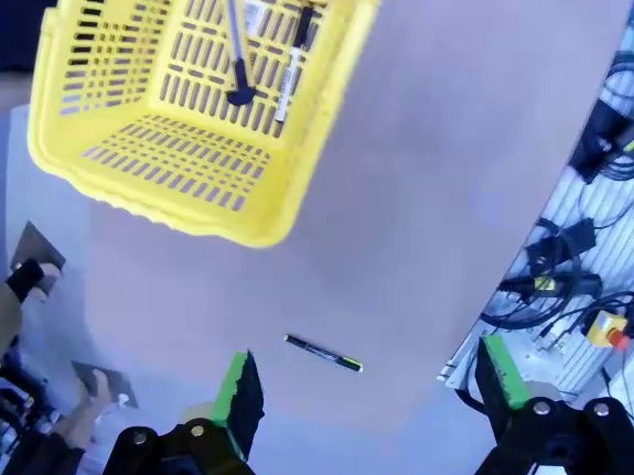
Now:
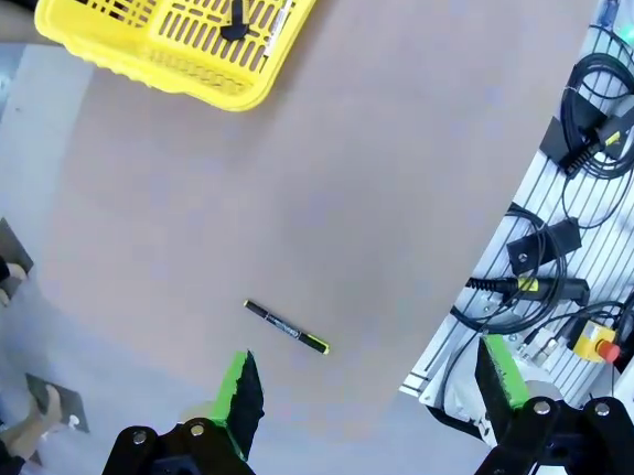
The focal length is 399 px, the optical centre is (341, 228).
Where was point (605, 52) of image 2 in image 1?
[630, 49]
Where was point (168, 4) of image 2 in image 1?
[163, 67]
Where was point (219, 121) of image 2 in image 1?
hidden
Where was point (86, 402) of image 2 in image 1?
[134, 382]
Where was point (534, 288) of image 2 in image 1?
[550, 287]
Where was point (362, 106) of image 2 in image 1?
[380, 159]
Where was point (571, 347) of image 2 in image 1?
[585, 333]
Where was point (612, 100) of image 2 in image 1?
[633, 101]
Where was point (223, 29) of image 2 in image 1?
[229, 94]
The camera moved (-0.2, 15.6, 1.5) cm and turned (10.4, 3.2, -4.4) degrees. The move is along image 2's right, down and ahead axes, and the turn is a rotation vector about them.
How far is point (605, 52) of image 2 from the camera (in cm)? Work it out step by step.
Match in image 1: (630, 49)
Lens distortion: too large to triangulate
Estimated depth ≈ 58.9 cm
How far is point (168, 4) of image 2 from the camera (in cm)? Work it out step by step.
Match in image 1: (163, 67)
Lens distortion: too large to triangulate
Estimated depth ≈ 42.6 cm
